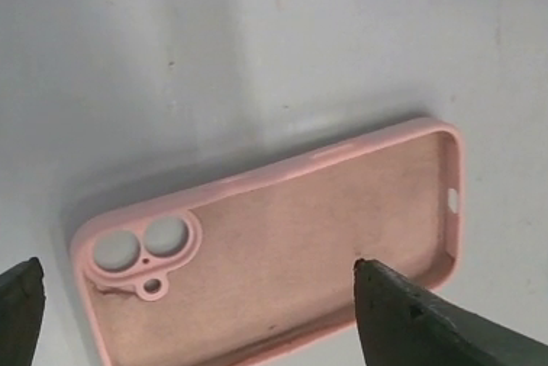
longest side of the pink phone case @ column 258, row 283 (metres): 0.15
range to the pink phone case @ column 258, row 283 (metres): 0.22
